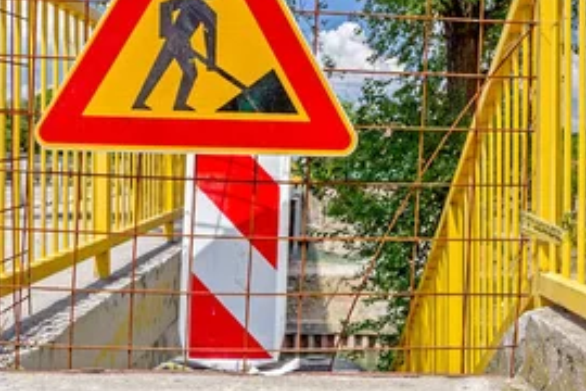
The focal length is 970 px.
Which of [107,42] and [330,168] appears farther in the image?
[330,168]

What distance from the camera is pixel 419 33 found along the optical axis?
833 centimetres

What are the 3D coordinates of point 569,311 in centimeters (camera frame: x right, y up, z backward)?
(98, -41, -342)

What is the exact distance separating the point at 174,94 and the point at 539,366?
5.25 ft

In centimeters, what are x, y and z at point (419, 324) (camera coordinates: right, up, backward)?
(85, -86, -651)

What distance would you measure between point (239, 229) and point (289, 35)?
181cm

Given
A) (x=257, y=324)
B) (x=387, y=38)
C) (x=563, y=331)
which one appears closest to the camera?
(x=563, y=331)

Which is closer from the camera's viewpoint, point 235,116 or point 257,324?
point 235,116

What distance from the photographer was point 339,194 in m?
7.97

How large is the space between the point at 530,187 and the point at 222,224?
1.76 meters

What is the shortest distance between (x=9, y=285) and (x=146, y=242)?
368cm

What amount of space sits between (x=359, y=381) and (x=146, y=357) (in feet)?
9.56

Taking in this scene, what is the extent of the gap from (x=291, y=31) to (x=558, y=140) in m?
1.09

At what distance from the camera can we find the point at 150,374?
372 centimetres

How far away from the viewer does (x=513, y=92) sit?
413 cm

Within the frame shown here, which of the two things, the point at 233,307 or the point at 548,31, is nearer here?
the point at 548,31

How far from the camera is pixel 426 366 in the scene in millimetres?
6197

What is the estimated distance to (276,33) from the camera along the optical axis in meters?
3.39

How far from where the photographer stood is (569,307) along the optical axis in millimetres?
3289

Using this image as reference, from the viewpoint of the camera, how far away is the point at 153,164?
755 centimetres

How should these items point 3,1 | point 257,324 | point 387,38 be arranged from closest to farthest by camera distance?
point 3,1
point 257,324
point 387,38

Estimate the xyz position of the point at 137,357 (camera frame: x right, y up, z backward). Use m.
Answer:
(-0.93, -0.97, -6.03)

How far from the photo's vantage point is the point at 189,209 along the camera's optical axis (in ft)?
15.8
